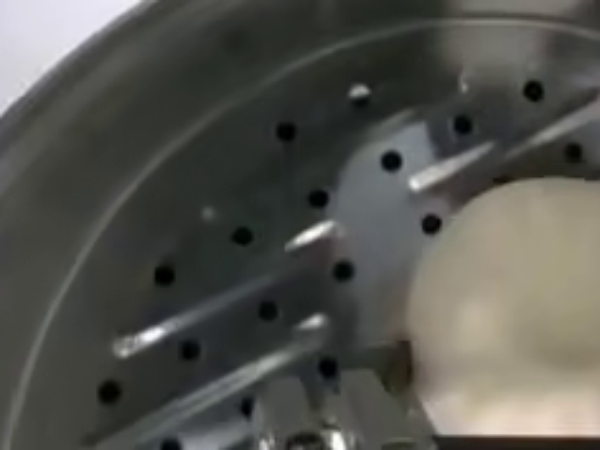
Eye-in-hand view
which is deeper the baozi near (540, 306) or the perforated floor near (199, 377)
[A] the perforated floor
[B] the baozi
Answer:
[A] the perforated floor
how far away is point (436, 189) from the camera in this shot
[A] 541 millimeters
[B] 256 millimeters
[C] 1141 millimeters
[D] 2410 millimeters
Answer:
[B] 256 millimeters
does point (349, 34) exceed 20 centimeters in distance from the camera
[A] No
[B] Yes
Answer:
[B] Yes
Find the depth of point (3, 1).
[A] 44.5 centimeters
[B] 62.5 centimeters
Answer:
[A] 44.5 centimeters
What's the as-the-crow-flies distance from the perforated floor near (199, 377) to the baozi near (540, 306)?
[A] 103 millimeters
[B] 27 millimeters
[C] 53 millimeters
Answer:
[A] 103 millimeters
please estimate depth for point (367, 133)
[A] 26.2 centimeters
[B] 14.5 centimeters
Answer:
[A] 26.2 centimeters
